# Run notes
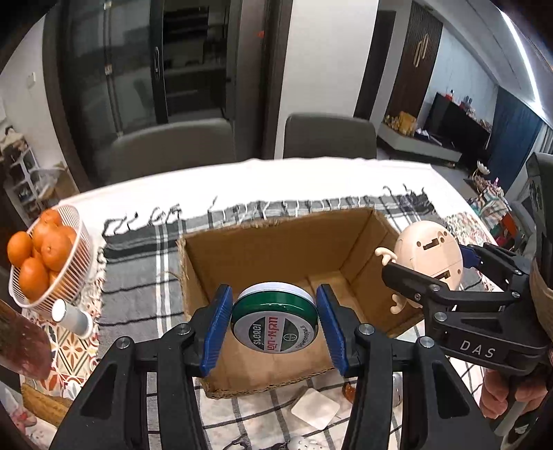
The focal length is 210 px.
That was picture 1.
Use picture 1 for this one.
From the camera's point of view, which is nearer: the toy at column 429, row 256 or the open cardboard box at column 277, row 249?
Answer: toy
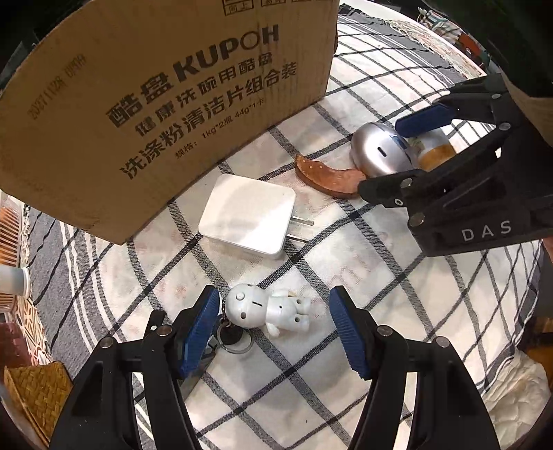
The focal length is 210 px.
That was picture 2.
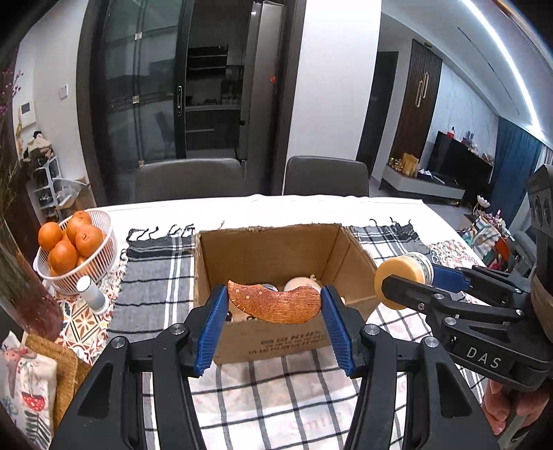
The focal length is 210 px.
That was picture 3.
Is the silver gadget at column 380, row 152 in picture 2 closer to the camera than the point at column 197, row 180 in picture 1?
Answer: yes
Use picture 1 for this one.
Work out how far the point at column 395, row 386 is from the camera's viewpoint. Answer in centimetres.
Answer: 21.5
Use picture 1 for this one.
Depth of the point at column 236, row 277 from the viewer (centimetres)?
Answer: 26.6
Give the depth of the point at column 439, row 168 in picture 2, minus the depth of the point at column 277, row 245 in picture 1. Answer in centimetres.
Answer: -17.5
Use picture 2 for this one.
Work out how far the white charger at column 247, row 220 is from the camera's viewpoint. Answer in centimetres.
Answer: 12.7
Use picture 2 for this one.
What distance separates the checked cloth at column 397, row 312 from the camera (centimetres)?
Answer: 12.9
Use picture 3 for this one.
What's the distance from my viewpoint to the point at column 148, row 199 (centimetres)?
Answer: 61.8
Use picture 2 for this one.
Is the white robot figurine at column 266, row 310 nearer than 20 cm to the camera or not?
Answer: yes
